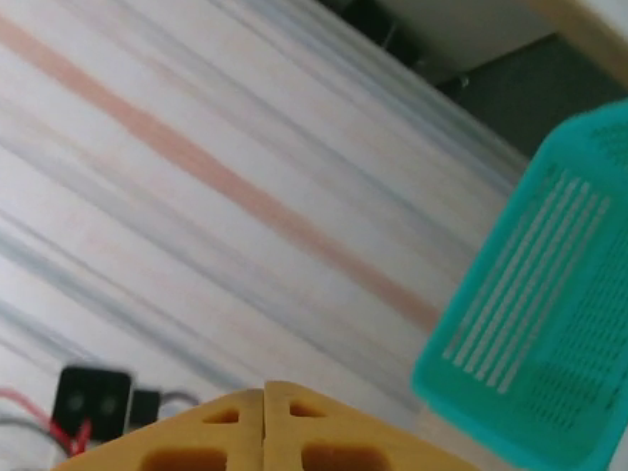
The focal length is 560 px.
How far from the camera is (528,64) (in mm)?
3118

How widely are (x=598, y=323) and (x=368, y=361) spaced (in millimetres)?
322

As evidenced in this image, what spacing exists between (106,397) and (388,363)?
0.570m

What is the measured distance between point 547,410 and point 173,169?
1.685 feet

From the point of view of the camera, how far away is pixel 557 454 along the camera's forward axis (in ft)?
1.506

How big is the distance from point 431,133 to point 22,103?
0.562 meters

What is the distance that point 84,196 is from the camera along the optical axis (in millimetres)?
706

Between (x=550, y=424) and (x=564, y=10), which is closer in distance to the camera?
(x=550, y=424)

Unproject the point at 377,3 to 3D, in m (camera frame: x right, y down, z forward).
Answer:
(0.395, -1.448, 3.482)

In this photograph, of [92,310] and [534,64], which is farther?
[534,64]

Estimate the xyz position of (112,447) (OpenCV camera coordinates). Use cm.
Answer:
(-2.6, 2.7, 7.0)

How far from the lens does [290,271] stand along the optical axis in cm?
78.3

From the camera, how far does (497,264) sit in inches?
25.20

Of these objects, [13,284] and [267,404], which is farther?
[13,284]

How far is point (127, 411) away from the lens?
311 millimetres

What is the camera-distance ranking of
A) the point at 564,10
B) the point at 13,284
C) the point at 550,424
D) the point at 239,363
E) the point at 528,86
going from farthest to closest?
the point at 528,86, the point at 239,363, the point at 13,284, the point at 564,10, the point at 550,424

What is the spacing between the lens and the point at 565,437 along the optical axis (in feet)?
1.784

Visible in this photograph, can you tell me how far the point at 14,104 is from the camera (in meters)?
0.677

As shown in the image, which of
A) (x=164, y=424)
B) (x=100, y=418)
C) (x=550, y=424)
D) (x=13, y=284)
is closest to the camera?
(x=164, y=424)

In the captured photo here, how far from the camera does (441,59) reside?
378.1 cm

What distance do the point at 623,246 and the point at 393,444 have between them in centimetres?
62.9

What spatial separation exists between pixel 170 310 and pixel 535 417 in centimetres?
44.7

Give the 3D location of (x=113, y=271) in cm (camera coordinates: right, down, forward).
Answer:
(-26.3, 4.8, 72.1)
